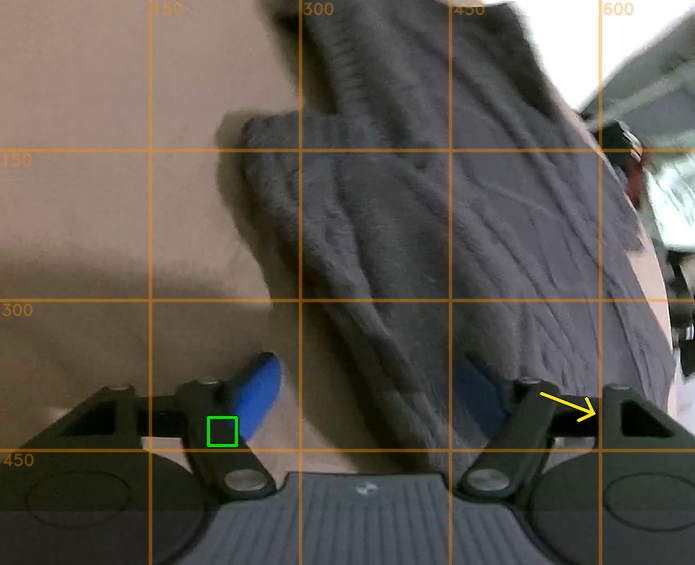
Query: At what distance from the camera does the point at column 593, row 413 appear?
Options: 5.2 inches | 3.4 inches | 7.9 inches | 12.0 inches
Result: 3.4 inches
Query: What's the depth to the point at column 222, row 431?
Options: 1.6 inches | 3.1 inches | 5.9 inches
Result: 3.1 inches
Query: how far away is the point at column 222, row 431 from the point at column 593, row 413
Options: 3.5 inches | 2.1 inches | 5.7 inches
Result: 3.5 inches
